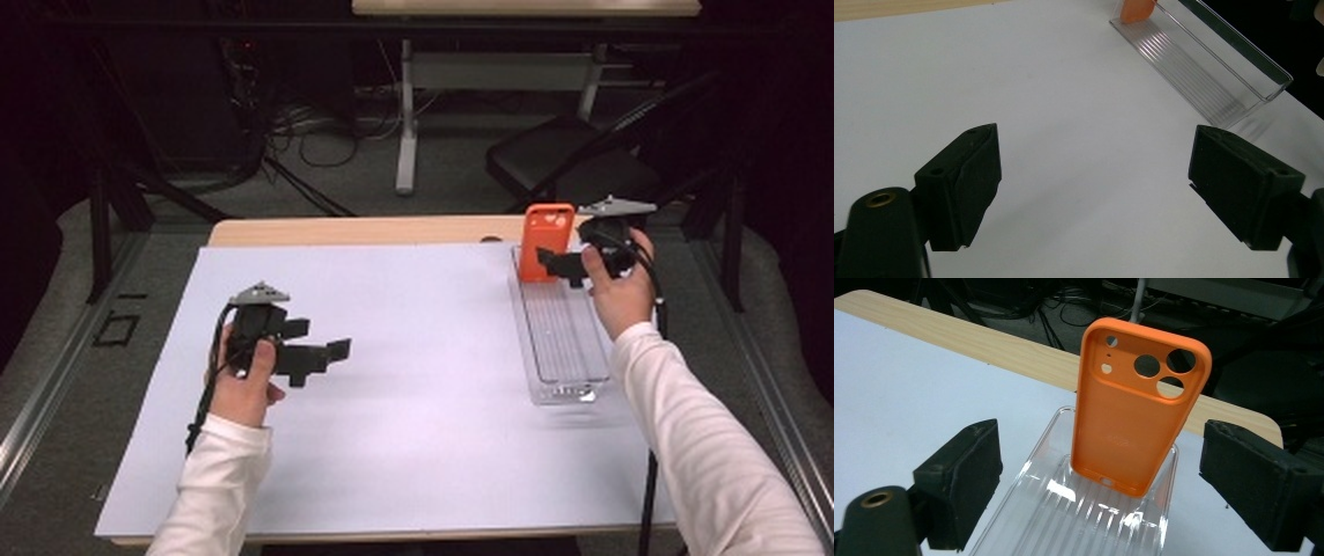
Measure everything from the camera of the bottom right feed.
The z-distance from the camera to the spot at pixel <1233, 537> is 22.2 centimeters.
The z-distance from the camera to the orange case at pixel <1133, 417> is 18.3 centimeters.
The z-distance from the camera to the spot at pixel <1182, 410> is 16.3 centimeters.
The z-distance from the camera to the spot at pixel <1251, 308> is 129.9 centimeters.
